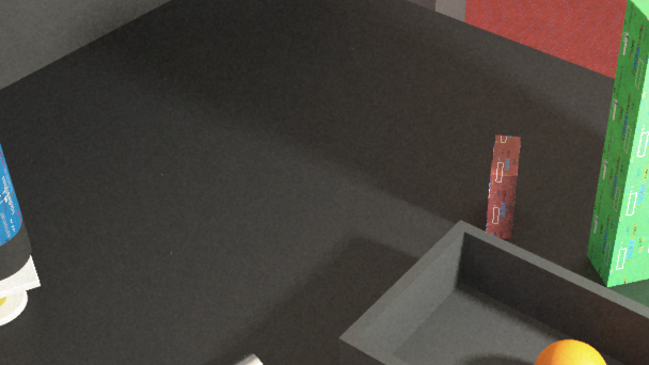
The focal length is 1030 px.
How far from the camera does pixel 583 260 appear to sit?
1097 mm

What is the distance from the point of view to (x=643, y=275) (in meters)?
1.066

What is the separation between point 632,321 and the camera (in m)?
0.942

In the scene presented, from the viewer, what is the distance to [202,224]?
1.172 metres

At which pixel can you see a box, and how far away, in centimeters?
[503,186], 108.3 centimeters

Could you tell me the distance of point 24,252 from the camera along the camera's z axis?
1009 millimetres

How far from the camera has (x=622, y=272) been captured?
105.5 cm

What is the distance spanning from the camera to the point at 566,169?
1221 millimetres

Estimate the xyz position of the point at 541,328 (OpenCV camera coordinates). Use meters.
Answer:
(0.218, 0.146, 1.020)

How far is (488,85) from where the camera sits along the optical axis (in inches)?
53.76

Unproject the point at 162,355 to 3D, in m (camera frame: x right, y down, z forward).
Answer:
(-0.159, 0.171, 1.022)
